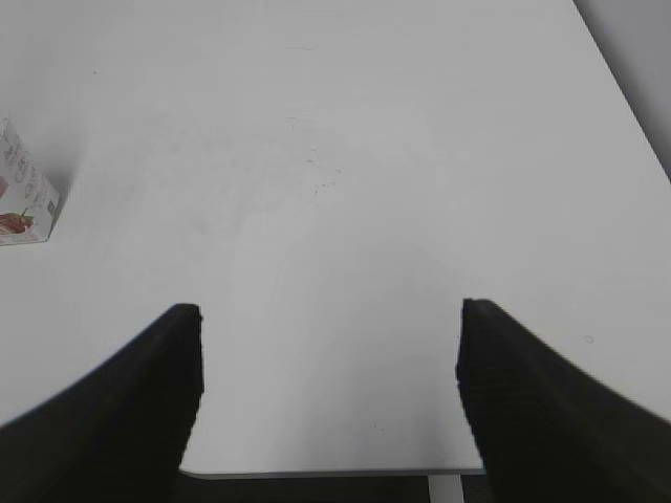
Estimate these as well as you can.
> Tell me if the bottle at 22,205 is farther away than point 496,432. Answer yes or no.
Yes
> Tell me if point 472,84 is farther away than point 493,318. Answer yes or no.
Yes
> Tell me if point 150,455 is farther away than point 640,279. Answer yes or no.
No
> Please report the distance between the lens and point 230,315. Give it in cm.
~36.9 centimeters
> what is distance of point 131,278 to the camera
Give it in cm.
~38.9 centimeters
